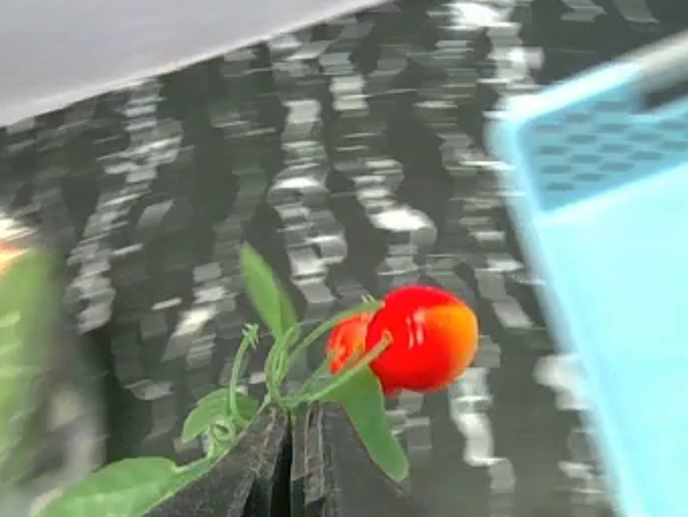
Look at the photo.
true distance the point at (452, 160) to the point at (208, 386): 19.7 centimeters.
measured distance the point at (81, 386) to the point at (567, 31): 36.1 centimeters.
distance camera to the point at (467, 437): 39.8 centimeters.
the point at (97, 451) depth value: 46.7 centimeters.
